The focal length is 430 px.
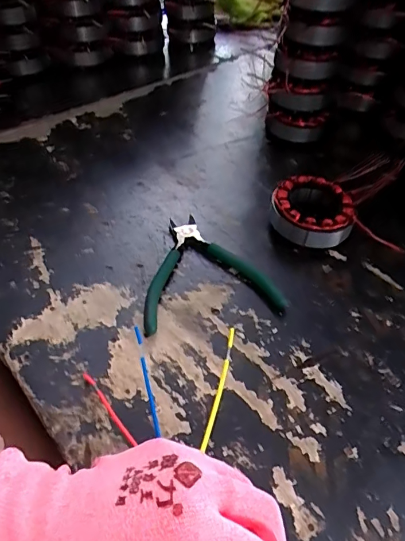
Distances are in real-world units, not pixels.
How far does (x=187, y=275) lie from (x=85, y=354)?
0.401 ft

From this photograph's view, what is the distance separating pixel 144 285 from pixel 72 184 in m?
0.177

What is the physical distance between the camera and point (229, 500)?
211 millimetres

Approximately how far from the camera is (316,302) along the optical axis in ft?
1.340

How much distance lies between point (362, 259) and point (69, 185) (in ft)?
1.102

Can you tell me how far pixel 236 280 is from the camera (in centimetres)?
42.2

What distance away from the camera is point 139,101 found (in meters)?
0.637

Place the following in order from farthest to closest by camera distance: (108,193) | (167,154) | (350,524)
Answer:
(167,154)
(108,193)
(350,524)

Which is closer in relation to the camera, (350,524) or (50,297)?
(350,524)

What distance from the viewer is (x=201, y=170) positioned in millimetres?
540

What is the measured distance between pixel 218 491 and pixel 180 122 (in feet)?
1.727

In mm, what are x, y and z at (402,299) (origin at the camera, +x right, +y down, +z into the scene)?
(192, 28, 416)

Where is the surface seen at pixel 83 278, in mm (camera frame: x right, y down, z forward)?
(-113, 7, 411)

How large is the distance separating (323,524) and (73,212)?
369mm

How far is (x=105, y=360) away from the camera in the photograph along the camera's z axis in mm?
355

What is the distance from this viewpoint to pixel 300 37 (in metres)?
0.510

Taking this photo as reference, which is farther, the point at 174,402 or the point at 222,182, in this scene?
the point at 222,182

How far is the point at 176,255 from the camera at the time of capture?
0.433 metres

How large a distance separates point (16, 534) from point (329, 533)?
191 millimetres

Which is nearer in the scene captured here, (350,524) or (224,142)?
(350,524)

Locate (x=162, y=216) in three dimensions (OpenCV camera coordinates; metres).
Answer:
(-0.044, -0.059, 0.476)

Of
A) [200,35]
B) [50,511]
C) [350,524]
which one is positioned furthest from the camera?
[200,35]

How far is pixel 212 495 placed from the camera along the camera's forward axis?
8.24 inches
